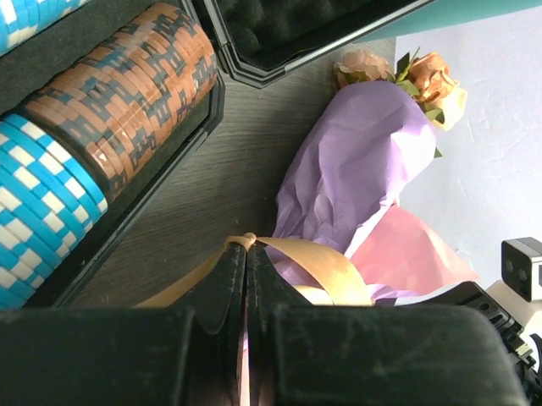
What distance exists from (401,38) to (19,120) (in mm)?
729

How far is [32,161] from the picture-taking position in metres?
0.089

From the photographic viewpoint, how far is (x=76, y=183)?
0.096 meters

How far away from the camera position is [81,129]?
0.098 m

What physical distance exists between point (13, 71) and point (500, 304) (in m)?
0.358

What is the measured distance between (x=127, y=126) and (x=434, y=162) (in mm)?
689

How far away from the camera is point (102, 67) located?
10.9 centimetres

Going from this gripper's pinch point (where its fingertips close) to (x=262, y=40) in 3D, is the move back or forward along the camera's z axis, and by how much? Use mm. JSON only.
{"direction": "forward", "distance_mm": 41}

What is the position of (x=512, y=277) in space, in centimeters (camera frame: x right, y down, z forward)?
(20.4, 6.3, 31.9)

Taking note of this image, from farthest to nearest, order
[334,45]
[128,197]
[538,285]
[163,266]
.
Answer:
1. [538,285]
2. [163,266]
3. [334,45]
4. [128,197]

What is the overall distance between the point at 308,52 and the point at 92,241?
0.136 meters

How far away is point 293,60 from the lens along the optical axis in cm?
18.4

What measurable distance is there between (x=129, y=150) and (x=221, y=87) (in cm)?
7.5

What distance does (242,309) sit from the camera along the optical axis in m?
0.089

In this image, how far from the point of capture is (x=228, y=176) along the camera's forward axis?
0.272 m

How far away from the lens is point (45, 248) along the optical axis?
91 millimetres

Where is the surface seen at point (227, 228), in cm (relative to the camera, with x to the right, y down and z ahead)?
(-3.4, 2.0, 27.9)

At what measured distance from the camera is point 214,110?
0.171m

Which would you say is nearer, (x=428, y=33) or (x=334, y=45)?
(x=334, y=45)

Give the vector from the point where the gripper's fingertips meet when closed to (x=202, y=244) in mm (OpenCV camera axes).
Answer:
(-36, 11, 106)

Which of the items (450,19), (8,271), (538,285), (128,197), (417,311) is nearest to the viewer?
(417,311)

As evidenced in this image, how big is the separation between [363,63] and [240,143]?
9.05 inches

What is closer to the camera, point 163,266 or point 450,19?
point 163,266

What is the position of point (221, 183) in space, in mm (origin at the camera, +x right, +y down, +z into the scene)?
(-36, -14, 266)

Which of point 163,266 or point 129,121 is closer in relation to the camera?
point 129,121

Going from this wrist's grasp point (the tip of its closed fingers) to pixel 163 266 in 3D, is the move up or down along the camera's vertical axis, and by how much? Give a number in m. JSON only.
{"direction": "down", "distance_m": 0.021}

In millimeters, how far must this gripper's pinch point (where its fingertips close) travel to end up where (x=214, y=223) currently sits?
119
